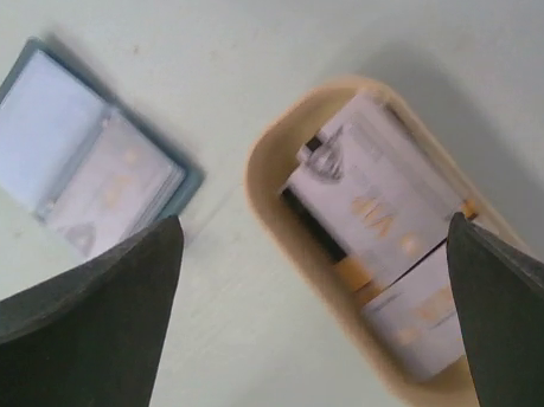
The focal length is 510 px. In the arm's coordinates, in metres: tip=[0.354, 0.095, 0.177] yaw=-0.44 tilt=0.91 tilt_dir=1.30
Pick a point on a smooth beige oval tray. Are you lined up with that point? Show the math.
Smooth beige oval tray: pixel (441, 395)
Where the gripper would land, going straight down: (367, 199)
Offset right in the picture ≈ 0.041 m
Offset up in the picture ≈ -0.103 m
Picture right, in the arm's axes = (cos(yaw), sin(yaw)) = (cos(-0.44), sin(-0.44)) = (0.905, -0.426)
Picture up, in the arm's axes = (-sin(yaw), cos(yaw)) = (0.426, 0.905)
Move = offset right × picture right + offset up × picture up = 0.041 × (0.905, -0.426) + (-0.103) × (0.426, 0.905) = (-0.007, -0.111) m
Target = tip + move = (0.354, 0.095) + (-0.007, -0.111) = (0.347, -0.016) m
Length of the move = √((-0.007)² + (-0.111)²) = 0.111 m
Lined up (within 0.02 m)? 0.111 ≥ 0.02, so no
